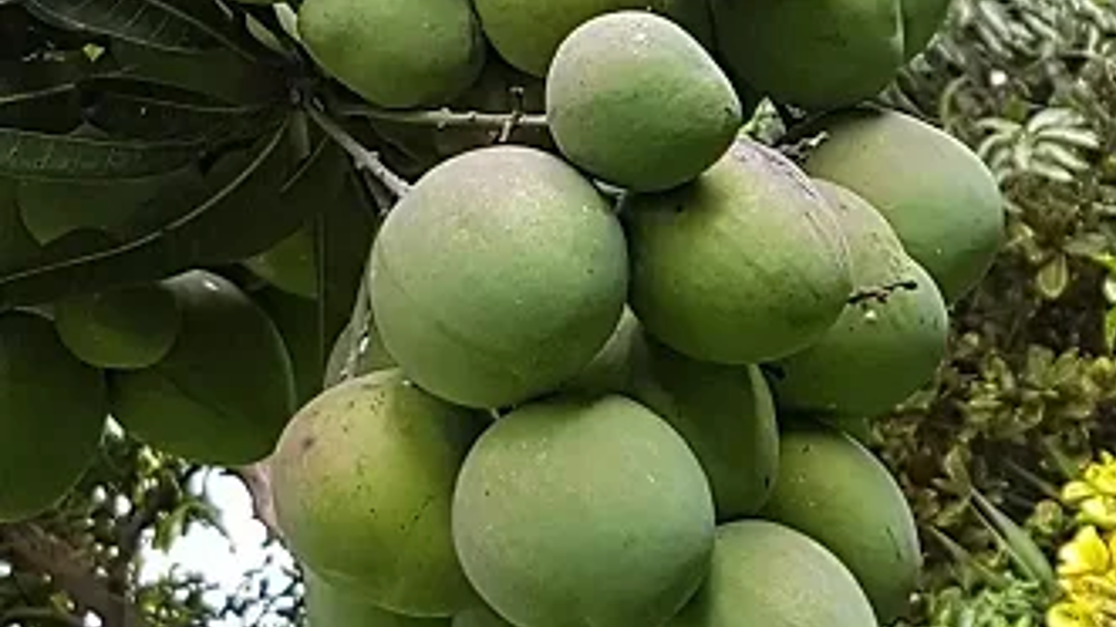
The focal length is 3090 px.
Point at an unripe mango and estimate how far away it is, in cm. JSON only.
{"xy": [584, 520], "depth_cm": 93.0}
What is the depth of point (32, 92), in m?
1.090
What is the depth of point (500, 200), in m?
0.949
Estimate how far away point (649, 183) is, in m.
0.971
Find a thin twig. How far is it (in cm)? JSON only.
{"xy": [443, 119], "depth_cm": 101.9}
